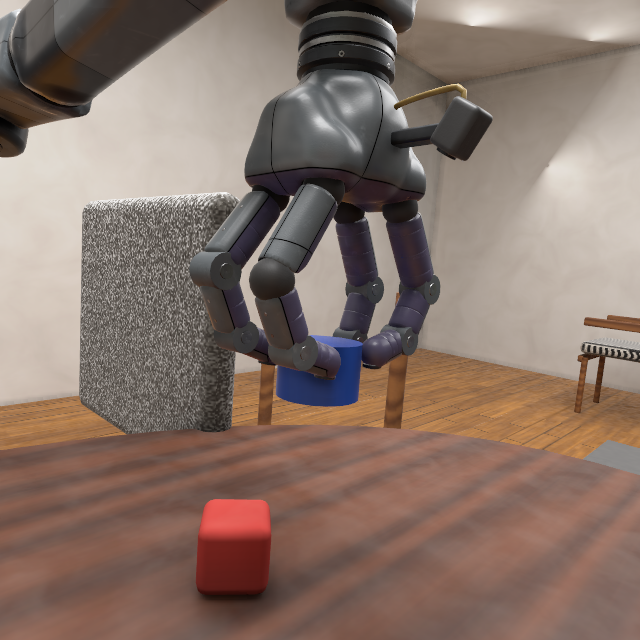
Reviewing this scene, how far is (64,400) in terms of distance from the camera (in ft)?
9.960

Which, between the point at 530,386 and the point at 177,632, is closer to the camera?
the point at 177,632

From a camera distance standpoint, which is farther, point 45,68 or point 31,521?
point 31,521

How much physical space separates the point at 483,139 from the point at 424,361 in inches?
99.58

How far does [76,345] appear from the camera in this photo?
3102 mm

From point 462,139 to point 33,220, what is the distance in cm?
314.9

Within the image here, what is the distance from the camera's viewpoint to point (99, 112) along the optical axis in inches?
118.37

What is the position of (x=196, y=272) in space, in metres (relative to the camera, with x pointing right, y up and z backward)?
(-0.068, 0.026, -0.270)

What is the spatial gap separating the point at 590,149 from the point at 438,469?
5.082 meters

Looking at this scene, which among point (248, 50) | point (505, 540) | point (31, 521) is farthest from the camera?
point (248, 50)

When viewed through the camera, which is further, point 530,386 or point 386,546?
point 530,386

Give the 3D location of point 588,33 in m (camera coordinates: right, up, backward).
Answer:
(2.324, 2.480, -4.249)

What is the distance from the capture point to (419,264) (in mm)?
325

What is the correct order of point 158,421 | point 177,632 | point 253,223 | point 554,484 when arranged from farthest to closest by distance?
1. point 158,421
2. point 554,484
3. point 177,632
4. point 253,223

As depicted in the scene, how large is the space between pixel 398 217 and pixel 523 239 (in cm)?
531.1

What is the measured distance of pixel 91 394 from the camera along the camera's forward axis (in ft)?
2.966

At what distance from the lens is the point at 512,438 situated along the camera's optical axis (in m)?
2.976

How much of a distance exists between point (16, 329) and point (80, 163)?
1056 millimetres

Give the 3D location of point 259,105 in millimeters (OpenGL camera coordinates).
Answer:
(-473, 1678, -3841)

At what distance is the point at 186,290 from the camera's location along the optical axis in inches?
26.12

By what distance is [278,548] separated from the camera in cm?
39.9

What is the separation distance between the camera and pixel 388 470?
571 mm

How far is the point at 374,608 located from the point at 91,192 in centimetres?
322.1
